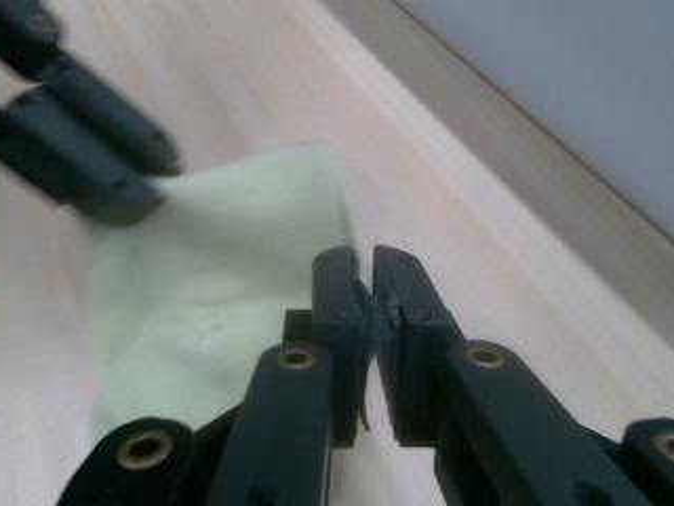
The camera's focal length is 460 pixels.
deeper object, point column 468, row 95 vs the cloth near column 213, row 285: Point column 468, row 95.
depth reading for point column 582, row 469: 0.05 metres.
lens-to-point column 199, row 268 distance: 0.13 metres.
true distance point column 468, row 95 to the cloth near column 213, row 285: 0.14 metres.
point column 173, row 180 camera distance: 0.12 metres.
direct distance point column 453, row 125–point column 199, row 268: 0.12 metres.
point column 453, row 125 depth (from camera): 0.19 metres.
